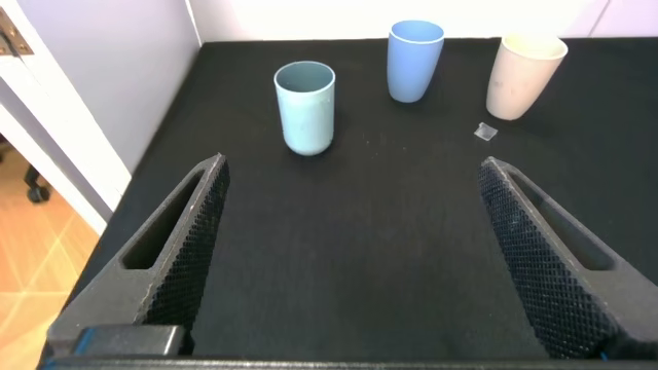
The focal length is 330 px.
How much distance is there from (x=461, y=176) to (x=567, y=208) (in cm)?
11.7

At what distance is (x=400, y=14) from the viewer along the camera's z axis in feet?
2.105

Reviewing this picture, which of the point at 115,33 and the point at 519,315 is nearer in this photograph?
the point at 519,315

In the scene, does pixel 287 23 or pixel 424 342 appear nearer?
pixel 424 342

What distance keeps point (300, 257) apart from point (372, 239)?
3.05 inches

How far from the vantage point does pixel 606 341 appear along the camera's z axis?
2.58 inches

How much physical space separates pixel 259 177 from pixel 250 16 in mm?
408

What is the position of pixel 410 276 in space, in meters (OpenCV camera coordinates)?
(0.085, 0.090, 0.320)

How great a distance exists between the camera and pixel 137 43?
46.1 cm

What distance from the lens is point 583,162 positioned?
1.378 feet

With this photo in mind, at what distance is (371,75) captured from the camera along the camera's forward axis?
0.581 metres

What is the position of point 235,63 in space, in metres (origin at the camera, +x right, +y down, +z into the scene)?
(-0.166, -0.232, 0.636)

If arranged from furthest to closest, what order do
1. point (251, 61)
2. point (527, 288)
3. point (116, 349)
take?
point (251, 61), point (527, 288), point (116, 349)

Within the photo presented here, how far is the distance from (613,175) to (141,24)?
0.663m

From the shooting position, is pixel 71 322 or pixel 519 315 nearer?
pixel 71 322

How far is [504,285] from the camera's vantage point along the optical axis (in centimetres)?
31.1

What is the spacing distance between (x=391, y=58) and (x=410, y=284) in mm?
320

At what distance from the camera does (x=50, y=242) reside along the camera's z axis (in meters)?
1.240

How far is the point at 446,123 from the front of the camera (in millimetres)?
480

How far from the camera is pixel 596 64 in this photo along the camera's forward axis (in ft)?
1.898

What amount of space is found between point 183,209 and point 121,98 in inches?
15.90

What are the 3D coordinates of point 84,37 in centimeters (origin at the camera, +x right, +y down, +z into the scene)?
(-26.1, -16.1, 36.0)

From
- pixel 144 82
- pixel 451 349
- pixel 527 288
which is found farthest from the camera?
pixel 144 82
